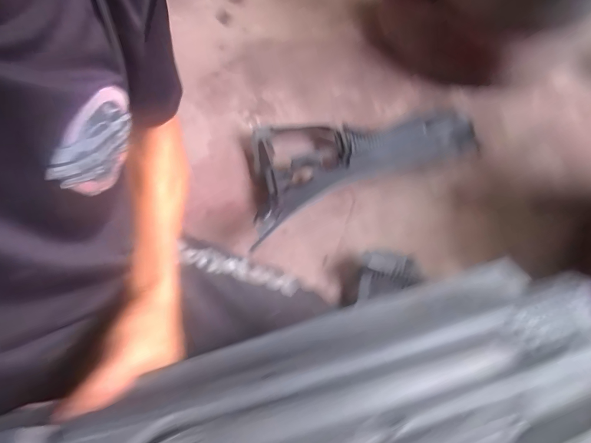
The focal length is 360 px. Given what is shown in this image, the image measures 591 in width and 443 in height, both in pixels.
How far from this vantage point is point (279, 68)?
1.11 m

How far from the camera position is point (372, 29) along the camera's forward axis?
1251 millimetres

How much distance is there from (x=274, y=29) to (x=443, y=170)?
0.75 m

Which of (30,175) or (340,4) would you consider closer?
(30,175)

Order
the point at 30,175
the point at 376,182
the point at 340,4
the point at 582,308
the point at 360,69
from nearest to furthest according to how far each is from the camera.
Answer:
1. the point at 30,175
2. the point at 582,308
3. the point at 376,182
4. the point at 360,69
5. the point at 340,4

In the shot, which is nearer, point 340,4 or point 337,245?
point 337,245

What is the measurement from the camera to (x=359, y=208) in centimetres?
88.9

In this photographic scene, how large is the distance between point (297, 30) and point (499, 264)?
1.10 metres

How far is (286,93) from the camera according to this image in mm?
1044

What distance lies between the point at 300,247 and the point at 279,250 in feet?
0.15

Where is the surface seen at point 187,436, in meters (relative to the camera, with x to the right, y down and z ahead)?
(-0.070, 0.139, 0.232)

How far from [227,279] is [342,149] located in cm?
51.0

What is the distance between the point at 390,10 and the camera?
1.20m

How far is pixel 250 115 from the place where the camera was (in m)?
0.99

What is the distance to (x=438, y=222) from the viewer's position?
0.85m

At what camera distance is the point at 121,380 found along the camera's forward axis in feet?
0.90

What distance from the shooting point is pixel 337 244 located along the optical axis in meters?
0.81

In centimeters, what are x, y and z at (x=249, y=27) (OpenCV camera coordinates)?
(-15.2, -63.8, 118.5)

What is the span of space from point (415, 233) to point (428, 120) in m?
0.31

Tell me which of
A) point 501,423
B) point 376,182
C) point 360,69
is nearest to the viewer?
point 501,423

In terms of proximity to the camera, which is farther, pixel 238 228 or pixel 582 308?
pixel 238 228

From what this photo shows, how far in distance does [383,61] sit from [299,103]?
383 mm

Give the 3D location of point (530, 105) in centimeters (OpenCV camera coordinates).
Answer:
(66.4, -32.8, 101.6)
